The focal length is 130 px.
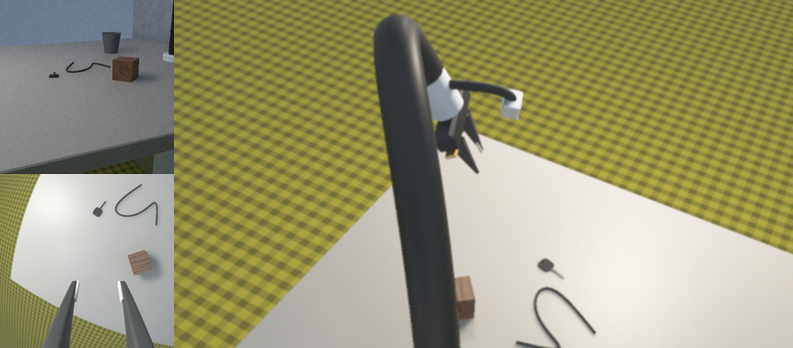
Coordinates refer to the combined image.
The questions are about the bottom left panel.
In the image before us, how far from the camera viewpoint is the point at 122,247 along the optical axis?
0.37m

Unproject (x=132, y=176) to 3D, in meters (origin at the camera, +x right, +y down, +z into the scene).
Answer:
(0.137, -0.266, 0.325)

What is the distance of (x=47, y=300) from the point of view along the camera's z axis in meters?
0.46

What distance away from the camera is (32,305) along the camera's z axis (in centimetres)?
155.0

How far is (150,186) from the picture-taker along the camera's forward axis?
0.32 metres

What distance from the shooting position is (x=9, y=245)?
1.50 m

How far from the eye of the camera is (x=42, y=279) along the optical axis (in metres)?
0.45

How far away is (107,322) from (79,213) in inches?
14.91

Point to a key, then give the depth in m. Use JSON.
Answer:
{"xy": [98, 211], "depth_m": 0.366}

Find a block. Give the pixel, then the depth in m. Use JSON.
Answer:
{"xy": [140, 262], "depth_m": 0.314}

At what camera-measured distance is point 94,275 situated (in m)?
0.40

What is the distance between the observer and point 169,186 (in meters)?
0.30

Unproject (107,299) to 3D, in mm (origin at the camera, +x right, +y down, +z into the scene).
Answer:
(64, 124, 403)
